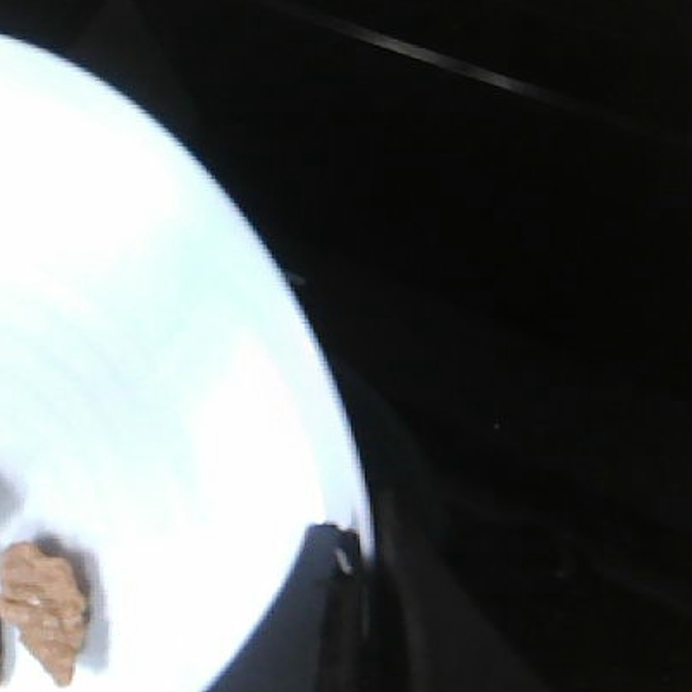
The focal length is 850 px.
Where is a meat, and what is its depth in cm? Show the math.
Position in the image: (40, 598)
Opposite edges: (4, 554), (81, 646)
Span in pixels = √((81 − 4)² + (646 − 554)²) = 120 px
Actual span ≈ 2.2 cm
Distance = focal length × actual span ÷ span in pixels = 850 × 2.2 ÷ 120 = 15.6 cm
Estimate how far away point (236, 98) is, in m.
0.233
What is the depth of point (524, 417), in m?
0.205
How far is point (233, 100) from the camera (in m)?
0.233
